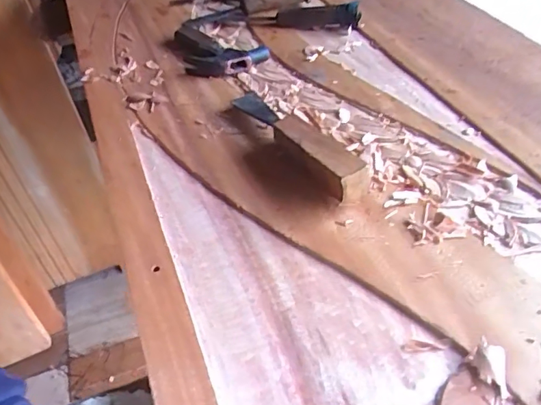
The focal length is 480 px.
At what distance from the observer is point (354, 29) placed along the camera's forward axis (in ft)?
2.347

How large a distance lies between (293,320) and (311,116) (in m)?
0.274

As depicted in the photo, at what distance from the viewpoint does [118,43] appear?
0.741 m

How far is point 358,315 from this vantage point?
0.397 metres

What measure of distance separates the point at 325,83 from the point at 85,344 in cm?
119.2

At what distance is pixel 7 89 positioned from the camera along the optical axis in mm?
1148

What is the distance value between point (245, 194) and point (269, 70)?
0.794 feet

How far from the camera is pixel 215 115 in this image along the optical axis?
0.596 meters

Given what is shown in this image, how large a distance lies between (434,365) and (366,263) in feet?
0.335

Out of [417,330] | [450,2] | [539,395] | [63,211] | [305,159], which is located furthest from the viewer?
[63,211]

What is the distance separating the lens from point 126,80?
26.49 inches

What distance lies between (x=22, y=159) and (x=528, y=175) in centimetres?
118.5

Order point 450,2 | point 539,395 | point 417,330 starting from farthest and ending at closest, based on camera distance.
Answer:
point 450,2 → point 417,330 → point 539,395

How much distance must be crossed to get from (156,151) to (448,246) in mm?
338

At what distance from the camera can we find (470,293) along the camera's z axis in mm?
396

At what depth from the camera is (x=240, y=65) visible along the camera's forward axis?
65.0 centimetres

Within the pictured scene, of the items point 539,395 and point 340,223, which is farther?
point 340,223

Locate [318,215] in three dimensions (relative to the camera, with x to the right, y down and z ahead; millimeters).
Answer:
(47, 13, 473)

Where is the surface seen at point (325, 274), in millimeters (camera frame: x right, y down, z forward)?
(49, 64, 431)

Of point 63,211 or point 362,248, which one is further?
point 63,211

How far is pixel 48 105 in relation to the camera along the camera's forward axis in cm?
118.7

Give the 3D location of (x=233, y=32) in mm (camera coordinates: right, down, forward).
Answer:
(-57, -264, 750)

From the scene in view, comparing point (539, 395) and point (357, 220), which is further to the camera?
point (357, 220)
